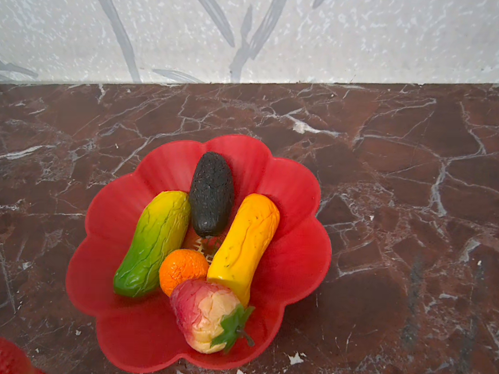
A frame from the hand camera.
From this view, does the red scalloped fruit bowl at (139,336) appear narrower than 0.4 metres?
A) Yes
B) No
Answer: A)
Must the red scalloped fruit bowl at (139,336) go left or right to be in the horizontal centre of the picture?
A) right
B) left
Answer: A)
